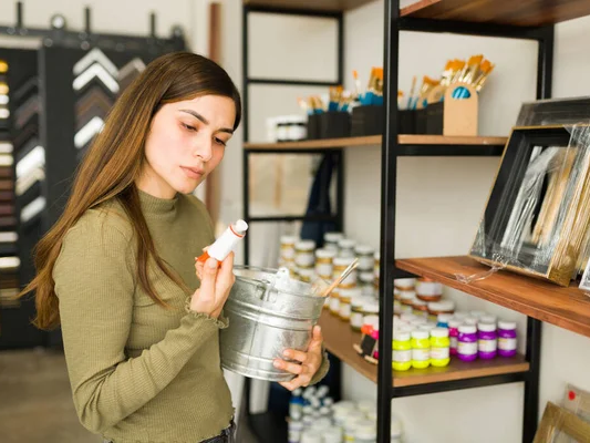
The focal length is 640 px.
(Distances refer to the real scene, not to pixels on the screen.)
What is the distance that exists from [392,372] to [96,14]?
12.7ft

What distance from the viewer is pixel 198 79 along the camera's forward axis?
120 cm

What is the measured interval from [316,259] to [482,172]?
0.91 meters

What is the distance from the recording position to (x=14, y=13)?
438 cm

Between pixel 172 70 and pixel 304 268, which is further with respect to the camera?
pixel 304 268

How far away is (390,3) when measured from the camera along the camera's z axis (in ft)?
4.71

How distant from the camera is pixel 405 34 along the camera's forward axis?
2258 mm

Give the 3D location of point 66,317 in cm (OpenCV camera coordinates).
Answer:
(-39, 16, 111)

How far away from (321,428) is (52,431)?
1541 millimetres

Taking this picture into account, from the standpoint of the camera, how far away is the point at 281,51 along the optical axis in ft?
11.6

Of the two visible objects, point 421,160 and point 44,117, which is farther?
point 44,117

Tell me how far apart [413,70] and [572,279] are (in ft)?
3.85

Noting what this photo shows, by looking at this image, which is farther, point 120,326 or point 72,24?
point 72,24

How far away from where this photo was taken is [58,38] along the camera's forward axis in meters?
4.40

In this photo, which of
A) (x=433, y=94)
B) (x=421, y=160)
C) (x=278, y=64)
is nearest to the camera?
(x=433, y=94)

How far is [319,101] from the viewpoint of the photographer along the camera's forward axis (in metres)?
2.33

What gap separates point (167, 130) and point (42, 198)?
3.52m

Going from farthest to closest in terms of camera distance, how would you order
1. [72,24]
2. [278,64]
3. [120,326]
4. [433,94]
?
[72,24] > [278,64] > [433,94] > [120,326]

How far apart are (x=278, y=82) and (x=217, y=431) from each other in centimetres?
165

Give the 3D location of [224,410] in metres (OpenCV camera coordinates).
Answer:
(-0.15, 0.40, 1.35)

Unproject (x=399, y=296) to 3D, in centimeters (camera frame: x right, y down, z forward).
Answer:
(34, 24, 206)

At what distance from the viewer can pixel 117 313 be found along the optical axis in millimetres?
1106

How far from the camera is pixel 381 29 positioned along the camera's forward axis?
2437 mm
